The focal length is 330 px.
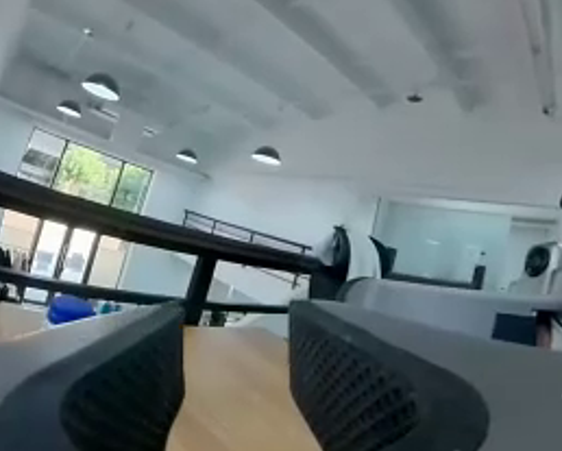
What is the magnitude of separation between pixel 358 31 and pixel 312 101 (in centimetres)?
231.9

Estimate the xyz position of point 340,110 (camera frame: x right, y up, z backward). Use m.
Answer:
(1.227, 2.236, -6.224)

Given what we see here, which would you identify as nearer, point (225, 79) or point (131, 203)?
point (225, 79)

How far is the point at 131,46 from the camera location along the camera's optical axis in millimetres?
4619

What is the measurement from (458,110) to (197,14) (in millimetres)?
4443

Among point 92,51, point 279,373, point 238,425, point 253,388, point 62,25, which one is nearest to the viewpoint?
point 238,425

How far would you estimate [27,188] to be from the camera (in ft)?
2.105

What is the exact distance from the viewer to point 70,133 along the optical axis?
5.677m

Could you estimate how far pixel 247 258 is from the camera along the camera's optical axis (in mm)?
1179

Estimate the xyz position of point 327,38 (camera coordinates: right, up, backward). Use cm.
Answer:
(70.5, 251.7, -402.2)

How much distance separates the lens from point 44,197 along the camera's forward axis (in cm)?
67.4

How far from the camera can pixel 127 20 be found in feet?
12.921

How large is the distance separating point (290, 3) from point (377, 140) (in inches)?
123.11

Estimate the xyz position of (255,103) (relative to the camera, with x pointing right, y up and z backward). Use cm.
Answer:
(-47.0, 241.8, -622.4)

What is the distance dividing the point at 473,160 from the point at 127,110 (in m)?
6.730

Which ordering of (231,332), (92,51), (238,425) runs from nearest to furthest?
(238,425)
(231,332)
(92,51)

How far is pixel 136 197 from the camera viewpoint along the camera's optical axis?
6651 mm

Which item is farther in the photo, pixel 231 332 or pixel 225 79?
pixel 225 79

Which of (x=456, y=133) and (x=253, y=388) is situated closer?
(x=253, y=388)

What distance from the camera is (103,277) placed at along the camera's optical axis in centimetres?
700.2

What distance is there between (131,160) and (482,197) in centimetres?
660.0

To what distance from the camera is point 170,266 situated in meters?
7.127

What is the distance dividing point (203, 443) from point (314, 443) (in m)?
0.197
